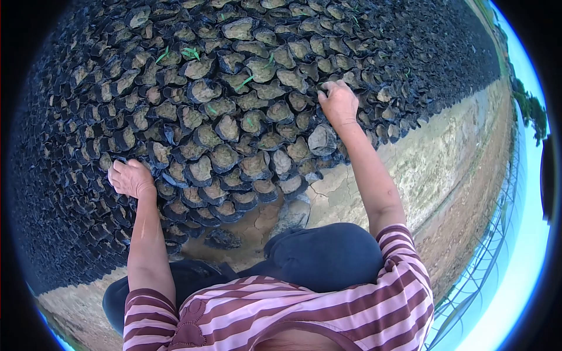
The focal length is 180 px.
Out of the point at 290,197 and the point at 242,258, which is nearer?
the point at 290,197

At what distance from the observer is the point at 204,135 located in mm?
392

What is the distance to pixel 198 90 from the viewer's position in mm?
350

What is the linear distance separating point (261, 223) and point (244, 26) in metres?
0.579

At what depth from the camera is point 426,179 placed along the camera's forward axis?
0.804 metres

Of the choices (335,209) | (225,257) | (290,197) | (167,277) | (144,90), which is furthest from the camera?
(335,209)

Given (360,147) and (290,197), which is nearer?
(360,147)

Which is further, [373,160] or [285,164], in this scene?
[285,164]

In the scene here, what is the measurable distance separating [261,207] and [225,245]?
188 mm

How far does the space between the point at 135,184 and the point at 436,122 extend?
52.58 inches

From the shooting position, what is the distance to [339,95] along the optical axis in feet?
1.144

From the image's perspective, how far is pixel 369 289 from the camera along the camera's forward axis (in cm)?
14.3

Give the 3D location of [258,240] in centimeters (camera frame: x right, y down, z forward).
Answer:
(-8.0, 21.3, 59.5)

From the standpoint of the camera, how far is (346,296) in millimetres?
148

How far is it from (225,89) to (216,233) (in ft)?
1.361

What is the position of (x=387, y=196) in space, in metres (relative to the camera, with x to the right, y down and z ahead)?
(0.212, 0.034, 0.318)

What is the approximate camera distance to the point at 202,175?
1.388ft

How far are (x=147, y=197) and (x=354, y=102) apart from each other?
0.522 metres

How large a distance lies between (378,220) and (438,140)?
0.897 m

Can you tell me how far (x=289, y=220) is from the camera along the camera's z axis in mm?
532

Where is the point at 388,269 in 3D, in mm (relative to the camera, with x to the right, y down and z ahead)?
(122, 103, 159)

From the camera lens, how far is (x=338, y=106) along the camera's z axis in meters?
0.356

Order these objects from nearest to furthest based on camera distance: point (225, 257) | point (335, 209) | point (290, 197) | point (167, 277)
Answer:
1. point (167, 277)
2. point (290, 197)
3. point (225, 257)
4. point (335, 209)
